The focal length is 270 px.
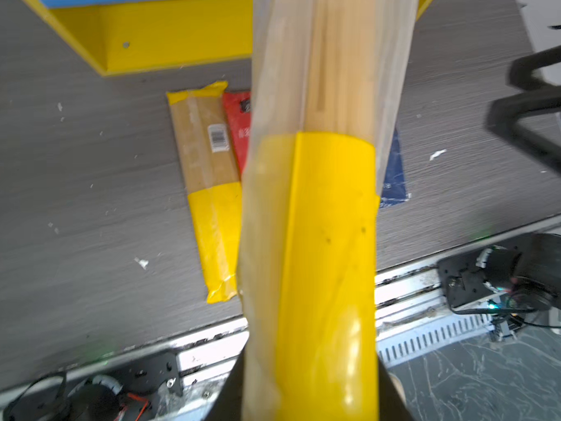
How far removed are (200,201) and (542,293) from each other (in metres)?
0.466

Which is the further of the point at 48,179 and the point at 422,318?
the point at 422,318

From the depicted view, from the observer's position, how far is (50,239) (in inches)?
16.07

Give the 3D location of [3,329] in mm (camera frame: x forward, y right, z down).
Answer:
(399, -349, 139)

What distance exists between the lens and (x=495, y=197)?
1.521 feet

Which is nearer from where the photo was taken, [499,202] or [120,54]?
[120,54]

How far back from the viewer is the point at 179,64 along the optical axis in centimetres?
42.8

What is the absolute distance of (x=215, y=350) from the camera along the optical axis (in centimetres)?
41.5

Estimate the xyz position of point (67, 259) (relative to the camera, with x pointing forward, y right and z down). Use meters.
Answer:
(0.409, -0.287, 0.060)

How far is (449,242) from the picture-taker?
17.79 inches

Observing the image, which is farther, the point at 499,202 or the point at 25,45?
the point at 499,202

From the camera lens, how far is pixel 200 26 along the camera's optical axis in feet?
1.412

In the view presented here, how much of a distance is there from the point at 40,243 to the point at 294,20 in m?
0.480

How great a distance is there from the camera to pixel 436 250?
1.474 ft

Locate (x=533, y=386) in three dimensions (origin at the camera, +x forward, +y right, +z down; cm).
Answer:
(45.5, 43.3, 28.1)

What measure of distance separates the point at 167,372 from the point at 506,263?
1.663ft

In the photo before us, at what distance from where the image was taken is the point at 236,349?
1.371 ft

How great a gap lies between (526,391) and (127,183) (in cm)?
71.5

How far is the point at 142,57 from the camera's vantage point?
0.421 m

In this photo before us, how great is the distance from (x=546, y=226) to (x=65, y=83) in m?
0.834

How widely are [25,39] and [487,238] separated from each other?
79.3 centimetres
